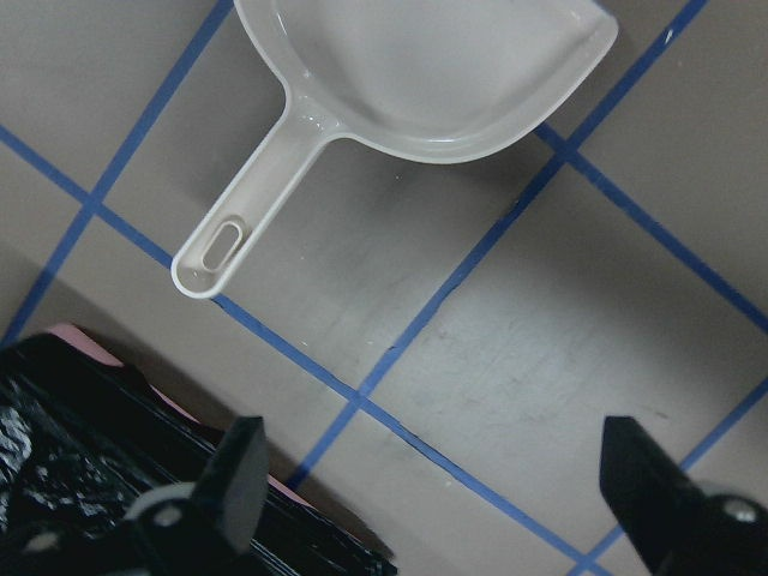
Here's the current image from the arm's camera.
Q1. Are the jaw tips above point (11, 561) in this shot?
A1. Yes.

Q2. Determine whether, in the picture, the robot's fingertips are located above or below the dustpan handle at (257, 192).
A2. In the picture, the robot's fingertips are below the dustpan handle at (257, 192).

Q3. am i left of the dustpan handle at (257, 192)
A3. no

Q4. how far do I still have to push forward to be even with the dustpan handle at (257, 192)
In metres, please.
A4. The gripper's remaining advance to be level with the dustpan handle at (257, 192) is 0.173 metres.

